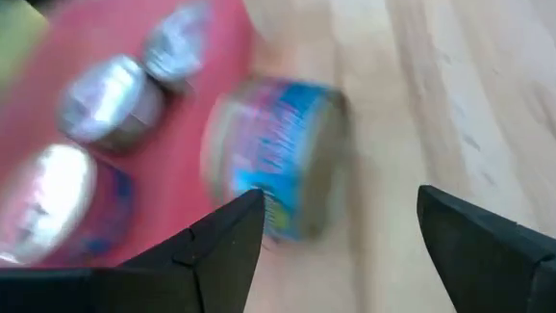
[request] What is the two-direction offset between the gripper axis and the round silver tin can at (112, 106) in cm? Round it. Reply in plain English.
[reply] Depth aside, aligning with the round silver tin can at (112, 106) needs a move of 16 cm to the left and 0 cm up.
